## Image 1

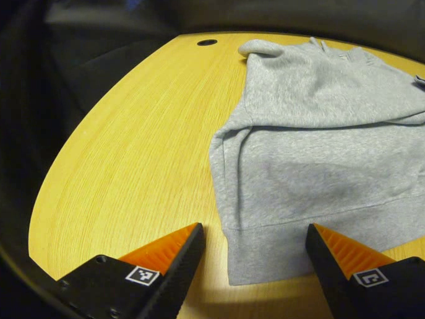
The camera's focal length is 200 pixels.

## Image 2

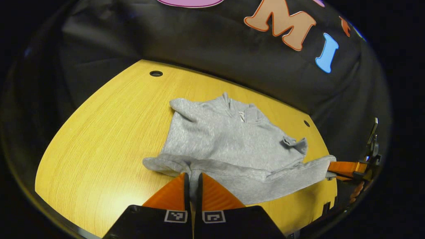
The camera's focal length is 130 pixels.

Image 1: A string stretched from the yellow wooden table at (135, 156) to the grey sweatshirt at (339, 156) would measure 22.3 cm.
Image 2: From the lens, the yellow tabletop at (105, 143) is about 20.3 cm away.
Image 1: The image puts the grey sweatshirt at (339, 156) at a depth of 16.6 cm.
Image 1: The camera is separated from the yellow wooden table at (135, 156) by 22.1 cm.
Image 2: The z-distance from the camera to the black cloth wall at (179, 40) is 39.3 cm.
